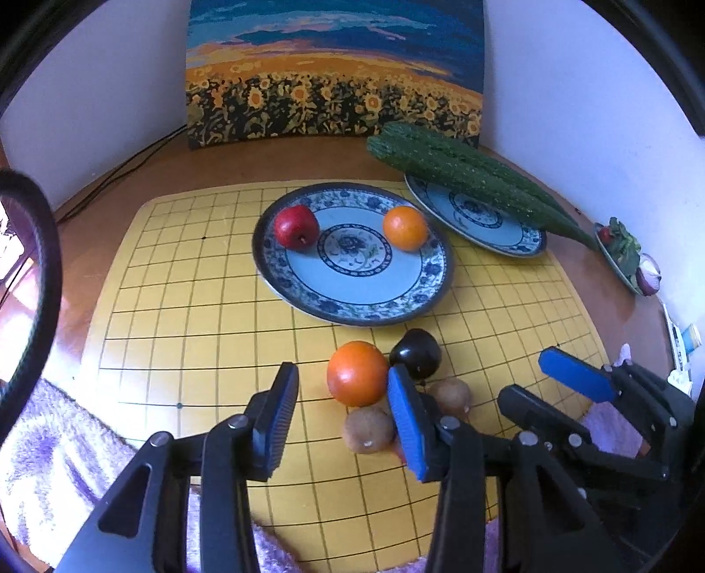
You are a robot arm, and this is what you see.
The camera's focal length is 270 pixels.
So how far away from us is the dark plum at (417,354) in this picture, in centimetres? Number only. 13.6
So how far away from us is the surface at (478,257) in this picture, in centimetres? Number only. 22.2
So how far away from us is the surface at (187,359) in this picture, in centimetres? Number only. 14.1
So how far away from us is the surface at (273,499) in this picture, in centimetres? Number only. 10.4
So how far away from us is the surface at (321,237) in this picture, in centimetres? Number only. 20.4
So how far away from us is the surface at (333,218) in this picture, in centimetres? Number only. 22.0
